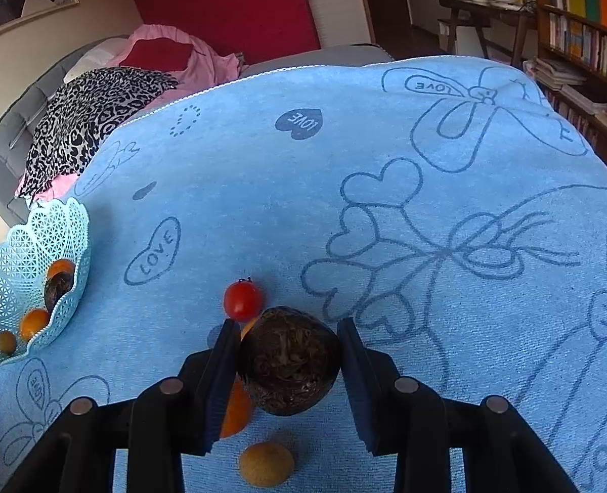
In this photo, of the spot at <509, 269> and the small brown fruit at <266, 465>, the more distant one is the spot at <509, 269>.
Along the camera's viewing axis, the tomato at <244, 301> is 19.8 cm out.
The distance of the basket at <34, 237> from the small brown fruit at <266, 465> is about 39.1 cm.
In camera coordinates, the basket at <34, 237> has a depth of 29.3 cm.
